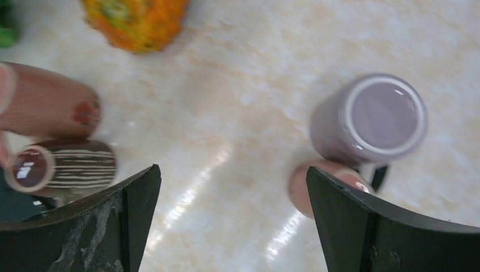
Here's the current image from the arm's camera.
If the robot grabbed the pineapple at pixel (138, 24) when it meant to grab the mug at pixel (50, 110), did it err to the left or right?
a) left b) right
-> b
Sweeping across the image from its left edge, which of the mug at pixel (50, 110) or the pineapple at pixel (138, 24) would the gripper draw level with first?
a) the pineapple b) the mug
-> b
